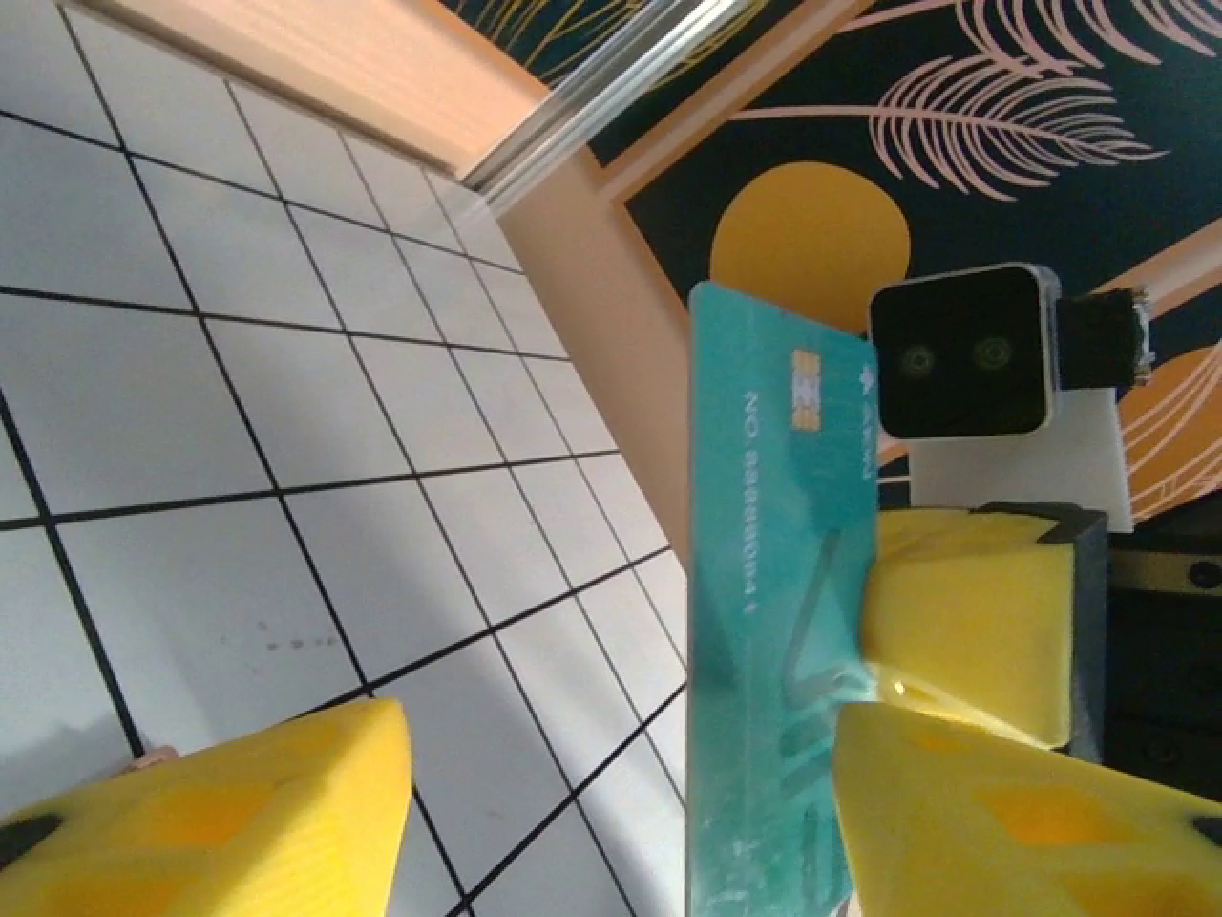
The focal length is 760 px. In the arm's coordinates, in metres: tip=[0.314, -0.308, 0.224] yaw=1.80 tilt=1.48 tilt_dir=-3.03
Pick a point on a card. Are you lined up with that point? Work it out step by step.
Card: at (774, 612)
Spot straight below the gripper: (618, 737)
Gap right in the image ≈ 0.005 m
Gap up in the image ≈ 0.011 m
Image right, in the arm's axes = (cos(yaw), sin(yaw)) = (cos(1.80), sin(1.80)) = (-0.227, 0.974)
Image up, in the arm's axes = (-sin(yaw), cos(yaw)) = (-0.974, -0.227)
Move = gap right × image right + gap up × image up = 0.005 × (-0.227, 0.974) + 0.011 × (-0.974, -0.227) = (-0.012, 0.002) m
Target = tip + move = (0.314, -0.308) + (-0.012, 0.002) = (0.302, -0.306) m
Length of the move = √((-0.012)² + 0.002²) = 0.012 m
Lined up (within 0.02 m)? 0.012 < 0.02, so yes
